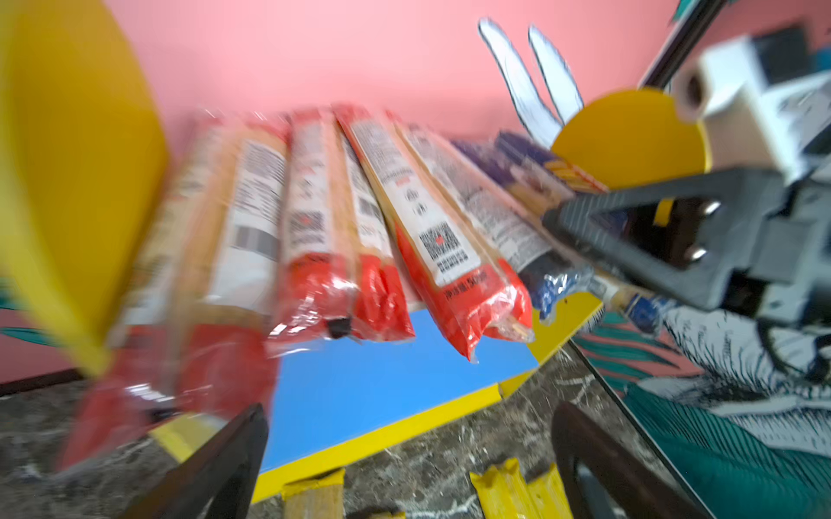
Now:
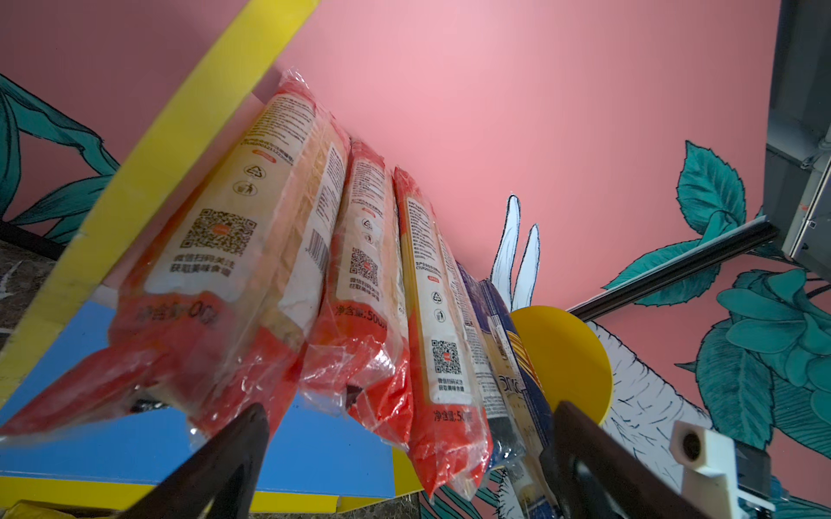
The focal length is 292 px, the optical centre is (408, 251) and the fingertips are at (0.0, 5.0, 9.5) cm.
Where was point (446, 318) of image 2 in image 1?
[428, 206]
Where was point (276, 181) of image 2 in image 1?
[187, 211]
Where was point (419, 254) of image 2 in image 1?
[380, 170]
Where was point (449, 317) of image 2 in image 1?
[433, 203]
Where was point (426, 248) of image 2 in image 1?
[386, 158]
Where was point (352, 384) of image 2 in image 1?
[329, 319]
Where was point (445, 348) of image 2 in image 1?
[435, 234]
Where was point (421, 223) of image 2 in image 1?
[374, 139]
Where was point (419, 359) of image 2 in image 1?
[418, 258]
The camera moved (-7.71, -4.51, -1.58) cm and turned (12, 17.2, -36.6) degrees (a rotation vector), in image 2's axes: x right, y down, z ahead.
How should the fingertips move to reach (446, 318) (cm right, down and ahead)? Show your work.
Same point in image 1: (428, 206)
Lens distortion: small
Corrected for the turn = (428, 206) rotated by (-12, -17.2, 36.6) degrees = (349, 257)
Parallax in x = 349 - 446 = -97 px
Pixels from centre = 349 - 408 = -59 px
Depth = (focal length * move right - pixels from centre * move ahead) / parallax = (292 * (-7.71) - (-59) * (-1.58)) / (-97) = (-2251.32 - 93.22) / (-97) = -2344.54 / (-97) = 24.2 cm
Right of the camera: about 3.1 cm
Down from the camera: about 5.1 cm
Offset = (right, down, depth) - fingertips = (3.1, 5.1, 24.2) - (0.0, 5.0, 9.5) = (3.1, 0.1, 14.7) cm
Would closing now pinch that exact spot? no
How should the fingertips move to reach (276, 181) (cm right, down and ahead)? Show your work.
Same point in image 1: (187, 211)
Lens distortion: small
Corrected for the turn = (187, 211) rotated by (-12, -17.2, 36.6) degrees = (108, 82)
Parallax in x = 108 - 276 = -168 px
Pixels from centre = 108 - 408 = -300 px
Depth = (focal length * move right - pixels from centre * move ahead) / parallax = (292 * (-7.71) - (-300) * (-1.58)) / (-168) = (-2251.32 - 474) / (-168) = -2725.32 / (-168) = 16.2 cm
Right of the camera: about -7.3 cm
Down from the camera: about -3.6 cm
Offset = (right, down, depth) - fingertips = (-7.3, -3.6, 16.2) - (0.0, 5.0, 9.5) = (-7.3, -8.6, 6.7) cm
Would closing now pinch that exact spot? no
